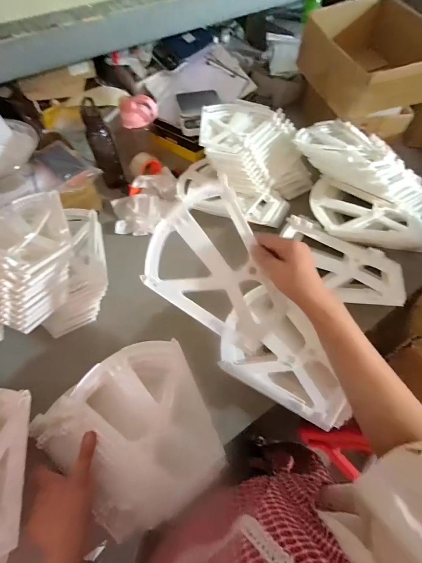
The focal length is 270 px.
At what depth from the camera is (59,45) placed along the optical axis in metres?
0.718

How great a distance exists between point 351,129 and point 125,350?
0.822 meters

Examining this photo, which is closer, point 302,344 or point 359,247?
point 302,344

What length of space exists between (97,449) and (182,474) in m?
0.151

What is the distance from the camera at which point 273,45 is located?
97.9 centimetres

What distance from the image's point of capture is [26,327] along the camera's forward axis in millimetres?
501

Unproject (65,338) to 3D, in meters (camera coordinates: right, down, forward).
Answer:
(-0.360, 0.139, 0.647)

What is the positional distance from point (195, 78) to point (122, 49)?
10.56 inches

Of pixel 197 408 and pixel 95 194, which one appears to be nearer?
pixel 197 408

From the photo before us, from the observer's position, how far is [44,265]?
48.2cm

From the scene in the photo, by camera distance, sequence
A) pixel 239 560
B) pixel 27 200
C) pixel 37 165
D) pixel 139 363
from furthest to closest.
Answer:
1. pixel 37 165
2. pixel 27 200
3. pixel 139 363
4. pixel 239 560

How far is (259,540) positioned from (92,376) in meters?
0.365

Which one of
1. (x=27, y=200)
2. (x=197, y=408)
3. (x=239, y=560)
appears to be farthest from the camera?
(x=27, y=200)

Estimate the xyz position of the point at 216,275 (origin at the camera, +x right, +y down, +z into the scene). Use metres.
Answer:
(0.007, -0.009, 0.414)

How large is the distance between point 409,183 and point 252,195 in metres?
0.407

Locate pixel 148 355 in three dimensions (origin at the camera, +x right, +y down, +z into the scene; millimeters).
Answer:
(-118, 137, 496)

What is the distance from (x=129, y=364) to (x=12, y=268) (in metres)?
0.282

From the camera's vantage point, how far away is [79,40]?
733 millimetres

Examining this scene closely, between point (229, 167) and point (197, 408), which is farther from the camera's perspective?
point (229, 167)

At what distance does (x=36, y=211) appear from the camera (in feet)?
1.825

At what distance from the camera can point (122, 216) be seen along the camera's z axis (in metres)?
0.747

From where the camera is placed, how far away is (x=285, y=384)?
50.8cm

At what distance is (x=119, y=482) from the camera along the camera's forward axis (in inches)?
16.67
